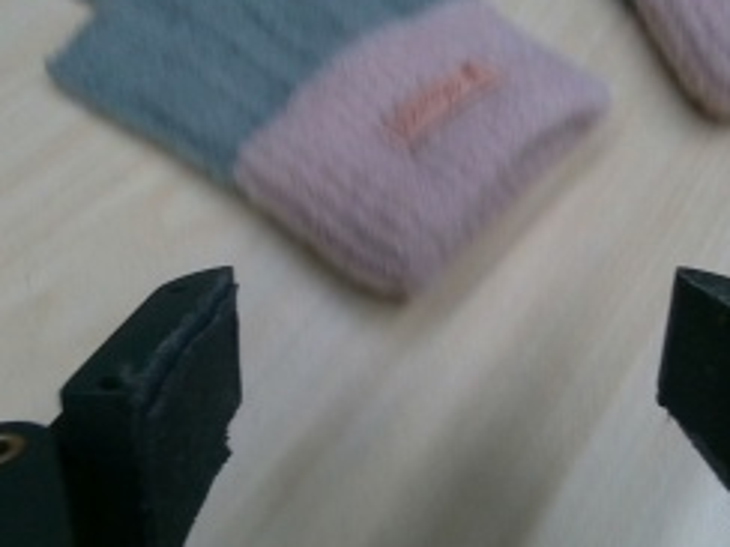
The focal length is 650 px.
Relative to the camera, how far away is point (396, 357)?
13.8cm

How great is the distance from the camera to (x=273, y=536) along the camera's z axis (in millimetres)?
122

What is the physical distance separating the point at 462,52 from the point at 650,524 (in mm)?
110

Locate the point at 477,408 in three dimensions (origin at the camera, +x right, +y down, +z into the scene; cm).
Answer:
(2.3, 2.8, 13.2)

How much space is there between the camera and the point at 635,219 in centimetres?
15.3

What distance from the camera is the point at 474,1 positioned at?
17.1 centimetres

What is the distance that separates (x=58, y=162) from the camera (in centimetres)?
16.1

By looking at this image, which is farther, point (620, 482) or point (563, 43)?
point (563, 43)

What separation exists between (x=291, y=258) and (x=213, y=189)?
2.7 cm

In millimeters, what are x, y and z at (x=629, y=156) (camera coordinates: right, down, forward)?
(68, -30, 163)

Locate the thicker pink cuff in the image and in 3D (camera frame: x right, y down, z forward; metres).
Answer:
[420,136], at (0.012, -0.030, 0.139)

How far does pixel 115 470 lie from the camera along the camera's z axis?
6.8 centimetres

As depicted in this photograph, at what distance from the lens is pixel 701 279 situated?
0.292 ft

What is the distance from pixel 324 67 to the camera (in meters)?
0.16

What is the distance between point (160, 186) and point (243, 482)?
0.241ft

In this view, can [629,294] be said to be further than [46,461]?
Yes

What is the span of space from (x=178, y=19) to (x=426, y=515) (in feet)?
0.45
